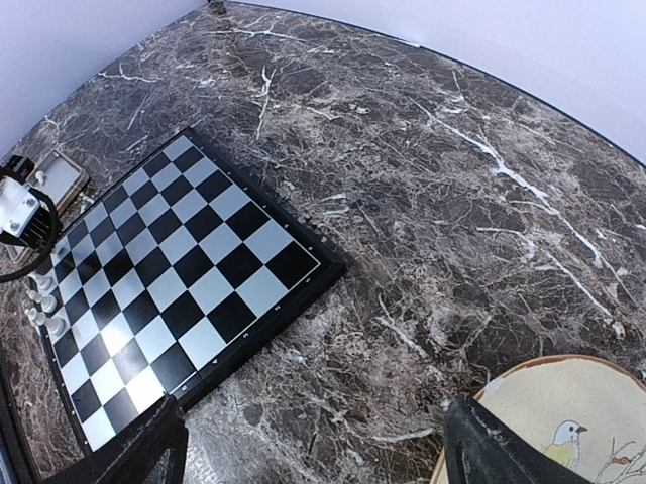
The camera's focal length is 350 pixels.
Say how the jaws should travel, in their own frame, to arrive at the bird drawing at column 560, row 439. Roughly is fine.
0.17 m right; 0.11 m down; 0.03 m forward
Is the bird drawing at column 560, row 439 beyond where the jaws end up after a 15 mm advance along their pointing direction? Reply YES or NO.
YES
